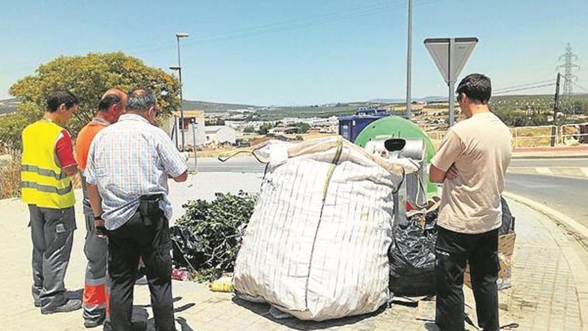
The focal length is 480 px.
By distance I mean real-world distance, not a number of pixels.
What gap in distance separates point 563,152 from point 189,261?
83.9 feet

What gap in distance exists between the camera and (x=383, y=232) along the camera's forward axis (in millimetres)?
4184

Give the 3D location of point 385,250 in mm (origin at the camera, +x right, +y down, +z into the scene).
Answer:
(788, 727, 4153)

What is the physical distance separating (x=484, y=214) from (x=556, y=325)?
4.94ft

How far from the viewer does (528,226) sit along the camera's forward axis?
8.12 m

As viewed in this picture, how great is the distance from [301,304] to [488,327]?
54.2 inches

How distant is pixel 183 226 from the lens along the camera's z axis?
17.5 feet

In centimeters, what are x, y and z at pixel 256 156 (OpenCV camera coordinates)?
(-38, -9, 482)

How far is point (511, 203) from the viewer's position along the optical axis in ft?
34.8

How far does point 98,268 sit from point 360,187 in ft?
7.59

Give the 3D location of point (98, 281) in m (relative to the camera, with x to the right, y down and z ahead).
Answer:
(-1.64, 0.97, 4.05)

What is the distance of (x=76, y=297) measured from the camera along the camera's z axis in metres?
4.76

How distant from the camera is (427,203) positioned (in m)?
5.74

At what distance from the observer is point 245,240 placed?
4.29m

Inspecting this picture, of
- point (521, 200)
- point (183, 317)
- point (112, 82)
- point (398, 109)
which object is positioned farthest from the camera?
point (112, 82)

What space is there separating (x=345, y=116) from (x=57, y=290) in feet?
43.0

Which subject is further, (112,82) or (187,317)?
(112,82)

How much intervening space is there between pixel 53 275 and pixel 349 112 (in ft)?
55.2

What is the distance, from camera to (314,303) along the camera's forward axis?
3.70 m

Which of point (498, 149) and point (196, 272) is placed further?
point (196, 272)

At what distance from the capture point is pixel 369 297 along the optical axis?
3.90 m

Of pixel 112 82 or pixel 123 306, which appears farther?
pixel 112 82

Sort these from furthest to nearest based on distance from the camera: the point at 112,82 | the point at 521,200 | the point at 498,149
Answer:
the point at 112,82 → the point at 521,200 → the point at 498,149
